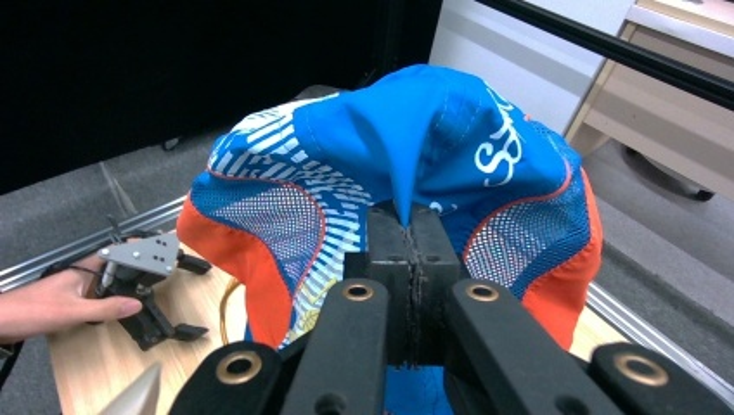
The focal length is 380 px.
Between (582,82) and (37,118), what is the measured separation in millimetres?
1751

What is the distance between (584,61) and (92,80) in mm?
1576

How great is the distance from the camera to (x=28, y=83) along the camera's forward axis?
106.5 cm

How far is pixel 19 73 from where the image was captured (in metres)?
1.04

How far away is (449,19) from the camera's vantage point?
5.064 feet

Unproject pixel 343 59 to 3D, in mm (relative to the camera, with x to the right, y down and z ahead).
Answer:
(-108, -701, 1783)

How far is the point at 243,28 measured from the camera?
1371mm

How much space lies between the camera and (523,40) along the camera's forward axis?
1.34 m

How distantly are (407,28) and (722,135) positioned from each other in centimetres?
108.7

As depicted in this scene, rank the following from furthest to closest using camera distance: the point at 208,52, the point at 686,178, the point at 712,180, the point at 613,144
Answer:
1. the point at 613,144
2. the point at 686,178
3. the point at 208,52
4. the point at 712,180

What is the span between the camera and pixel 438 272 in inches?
3.16

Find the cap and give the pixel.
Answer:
(414, 147)

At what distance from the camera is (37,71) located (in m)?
1.06

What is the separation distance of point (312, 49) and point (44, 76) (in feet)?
3.07

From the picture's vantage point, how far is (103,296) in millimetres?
413

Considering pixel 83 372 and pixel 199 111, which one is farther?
pixel 199 111

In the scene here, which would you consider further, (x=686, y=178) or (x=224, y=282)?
(x=686, y=178)

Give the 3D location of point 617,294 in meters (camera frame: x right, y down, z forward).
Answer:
(0.841, 0.294, 1.253)
